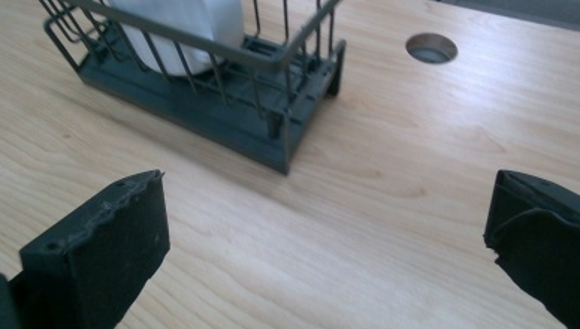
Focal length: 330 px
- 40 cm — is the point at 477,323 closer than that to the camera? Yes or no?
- yes
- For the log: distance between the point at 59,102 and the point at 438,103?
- ~34.1 cm
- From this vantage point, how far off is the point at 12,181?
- ~25.5 cm
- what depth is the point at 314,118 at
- ~27.1 cm
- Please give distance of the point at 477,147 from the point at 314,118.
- ~12.8 cm
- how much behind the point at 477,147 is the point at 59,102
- ~5.7 cm
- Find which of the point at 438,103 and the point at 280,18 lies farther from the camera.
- the point at 280,18
